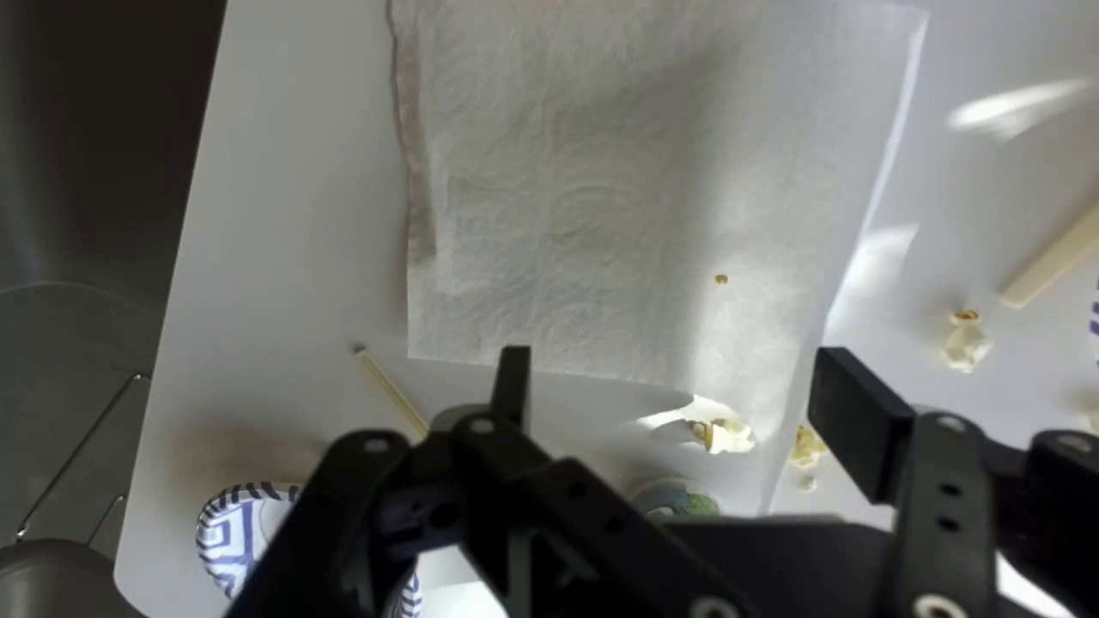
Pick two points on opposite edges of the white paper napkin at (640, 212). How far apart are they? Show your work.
Physical size ≈ 19.9 cm
Endpoints: (410, 212), (866, 212)
Apparent size = 866 - 410 = 456 px
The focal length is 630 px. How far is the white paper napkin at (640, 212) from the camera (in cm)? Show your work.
Distance from the camera = focal length * physical size / apparent size = 630 * 19.9 / 456 = 27.5 cm
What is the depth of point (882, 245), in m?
0.26
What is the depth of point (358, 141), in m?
0.29
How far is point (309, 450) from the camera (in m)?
0.40
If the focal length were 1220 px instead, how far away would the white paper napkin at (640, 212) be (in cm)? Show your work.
Distance from the camera = focal length * physical size / apparent size = 1220 * 19.9 / 456 = 53.2 cm
